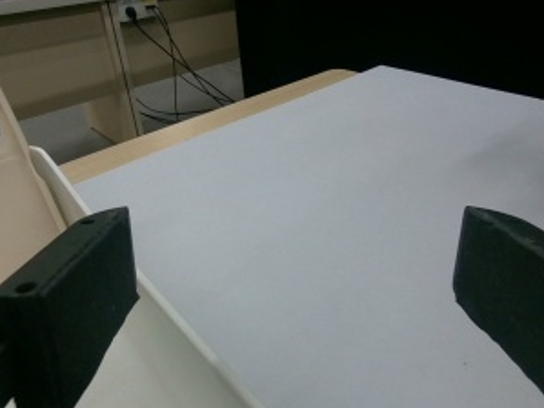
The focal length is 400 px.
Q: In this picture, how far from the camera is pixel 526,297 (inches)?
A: approximately 3.0 in
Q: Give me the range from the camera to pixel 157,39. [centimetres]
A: approximately 160.6 cm
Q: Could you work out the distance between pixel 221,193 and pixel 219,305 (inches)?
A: approximately 5.3 in
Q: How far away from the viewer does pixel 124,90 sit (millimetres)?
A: approximately 1623 mm
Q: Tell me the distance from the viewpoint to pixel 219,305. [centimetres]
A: approximately 26.0 cm
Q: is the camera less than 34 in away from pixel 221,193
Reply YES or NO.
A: YES
